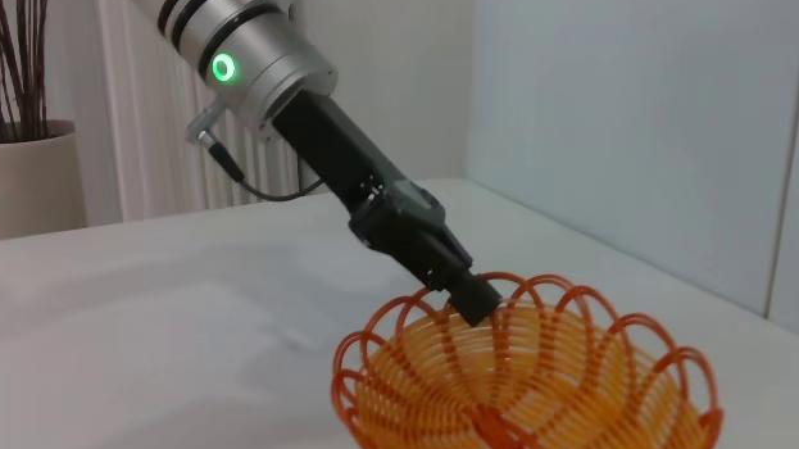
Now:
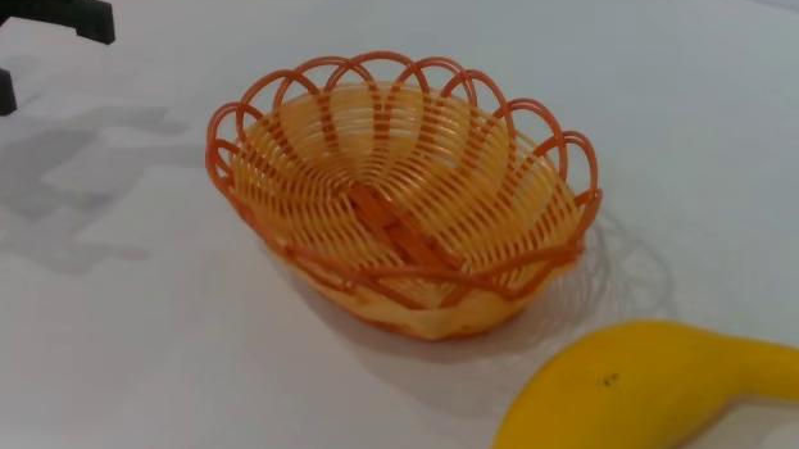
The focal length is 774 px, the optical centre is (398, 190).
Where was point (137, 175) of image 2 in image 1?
[237, 424]
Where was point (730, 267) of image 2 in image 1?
out of view
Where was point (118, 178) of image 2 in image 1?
[219, 425]
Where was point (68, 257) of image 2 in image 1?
out of view
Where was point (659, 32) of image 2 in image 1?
[752, 372]
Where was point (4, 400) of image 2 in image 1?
out of view
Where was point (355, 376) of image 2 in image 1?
out of view
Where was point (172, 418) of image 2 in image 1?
out of view
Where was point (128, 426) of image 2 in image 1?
out of view
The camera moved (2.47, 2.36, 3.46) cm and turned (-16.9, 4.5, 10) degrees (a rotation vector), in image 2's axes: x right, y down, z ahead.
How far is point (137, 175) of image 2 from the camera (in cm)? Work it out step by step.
Match in image 1: (237, 424)
Lens distortion: small
Without the rotation = (237, 424) rotated by (16.9, -4.5, -10) degrees = (204, 220)
Disparity in x = 204 − 137 = 67 px
Pixels from centre = 204 − 398 = -194 px
Depth = (focal length × move right − pixels from centre × move ahead) ÷ disparity = (774 × 2.47 − (-194) × 3.46) ÷ 67 = (1911.78 − (-671.24)) ÷ 67 = 2583.02 ÷ 67 = 38.6 cm
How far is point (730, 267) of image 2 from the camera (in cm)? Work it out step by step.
Match in image 1: out of view, so can't triangulate
Depth by eye ≈ 28.9 cm
